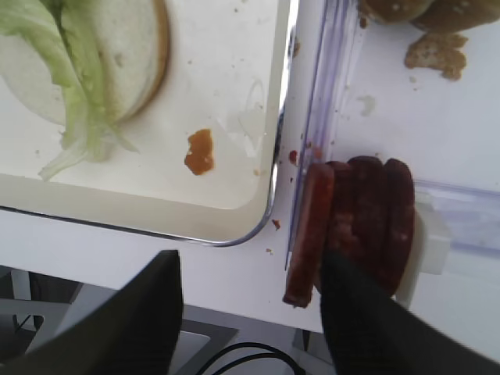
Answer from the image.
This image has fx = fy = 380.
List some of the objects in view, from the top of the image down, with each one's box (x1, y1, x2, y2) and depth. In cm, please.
- white round bread: [0, 0, 169, 124], 17.9 cm
- clear plastic tray: [292, 0, 500, 255], 18.6 cm
- green lettuce leaf: [0, 0, 135, 180], 16.1 cm
- brown sausage: [348, 156, 388, 279], 14.7 cm
- brown sausage: [378, 159, 415, 295], 14.6 cm
- brown sausage: [327, 162, 364, 266], 14.8 cm
- brown sausage: [284, 163, 334, 308], 14.4 cm
- white plastic block: [395, 195, 452, 308], 15.5 cm

